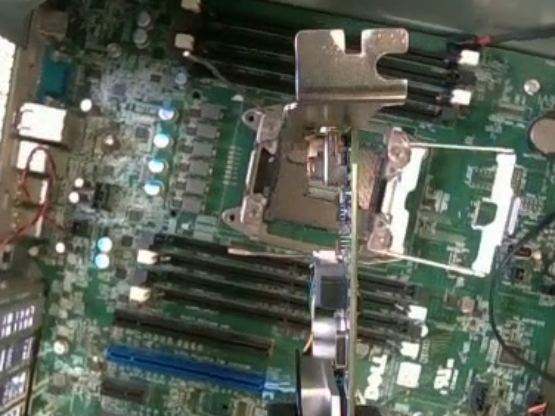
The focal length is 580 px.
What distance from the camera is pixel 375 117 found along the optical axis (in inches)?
12.63

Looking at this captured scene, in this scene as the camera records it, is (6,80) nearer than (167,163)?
Yes

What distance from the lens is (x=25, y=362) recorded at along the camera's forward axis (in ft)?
1.035

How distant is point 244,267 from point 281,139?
7.3 cm

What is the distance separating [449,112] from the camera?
0.310 metres

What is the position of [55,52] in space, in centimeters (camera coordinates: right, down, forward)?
(-12.1, -8.5, 32.6)

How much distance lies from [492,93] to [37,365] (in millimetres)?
297

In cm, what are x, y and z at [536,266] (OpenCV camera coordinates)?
(14.1, 3.2, 31.4)

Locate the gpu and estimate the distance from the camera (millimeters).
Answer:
(332, 316), 146 millimeters

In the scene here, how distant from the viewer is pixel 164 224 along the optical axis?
32.6 centimetres

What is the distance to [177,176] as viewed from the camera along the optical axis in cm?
32.5

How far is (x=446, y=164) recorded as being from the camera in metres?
0.319

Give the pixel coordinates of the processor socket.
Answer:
(301,174)

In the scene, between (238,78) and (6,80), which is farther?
(238,78)

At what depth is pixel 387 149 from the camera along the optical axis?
1.041 feet

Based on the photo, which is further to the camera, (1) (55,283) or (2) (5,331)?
(1) (55,283)

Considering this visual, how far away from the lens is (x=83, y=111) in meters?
0.328

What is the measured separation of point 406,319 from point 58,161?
20.8cm

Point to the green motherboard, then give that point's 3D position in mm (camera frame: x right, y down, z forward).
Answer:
(480,344), at (113, 76, 316)
